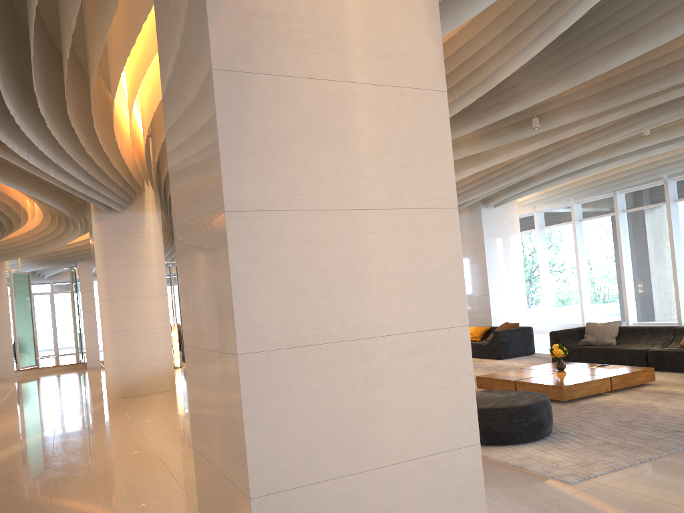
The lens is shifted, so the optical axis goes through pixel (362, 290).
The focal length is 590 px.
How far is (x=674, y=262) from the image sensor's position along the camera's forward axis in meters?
13.3

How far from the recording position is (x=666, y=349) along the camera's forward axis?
8.52m

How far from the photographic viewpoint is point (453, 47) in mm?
5969

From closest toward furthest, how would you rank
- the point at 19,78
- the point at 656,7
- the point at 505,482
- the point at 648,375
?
the point at 505,482 → the point at 656,7 → the point at 19,78 → the point at 648,375

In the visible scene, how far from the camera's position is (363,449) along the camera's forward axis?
2814mm

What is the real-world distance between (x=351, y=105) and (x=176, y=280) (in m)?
27.1

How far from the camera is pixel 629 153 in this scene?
10.8 metres

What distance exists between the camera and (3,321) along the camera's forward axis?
61.8 feet

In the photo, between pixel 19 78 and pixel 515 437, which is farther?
pixel 19 78

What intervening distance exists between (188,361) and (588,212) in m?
14.1

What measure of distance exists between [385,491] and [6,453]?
612cm

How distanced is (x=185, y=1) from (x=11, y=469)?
17.9ft

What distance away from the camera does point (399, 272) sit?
2958 millimetres

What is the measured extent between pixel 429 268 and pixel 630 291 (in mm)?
13100

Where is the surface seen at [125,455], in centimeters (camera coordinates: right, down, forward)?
(-256, 178, 640)

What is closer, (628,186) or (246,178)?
(246,178)

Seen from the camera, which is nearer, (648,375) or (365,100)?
(365,100)

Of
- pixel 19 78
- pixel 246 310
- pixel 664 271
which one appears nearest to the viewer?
pixel 246 310

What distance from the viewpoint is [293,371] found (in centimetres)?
268

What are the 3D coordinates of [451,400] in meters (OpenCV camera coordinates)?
(0.46, 0.57, 3.06)

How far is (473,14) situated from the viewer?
4495 mm

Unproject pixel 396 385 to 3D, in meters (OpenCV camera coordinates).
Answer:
(0.17, 0.46, 2.91)

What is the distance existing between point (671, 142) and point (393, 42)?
8.80 meters
